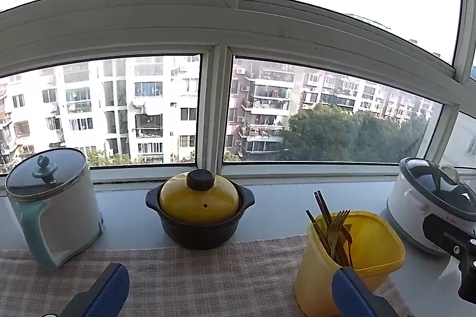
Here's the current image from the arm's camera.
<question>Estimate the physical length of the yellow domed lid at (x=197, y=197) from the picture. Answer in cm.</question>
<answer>14.2cm</answer>
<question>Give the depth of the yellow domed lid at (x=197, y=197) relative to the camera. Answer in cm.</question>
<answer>44.3cm</answer>
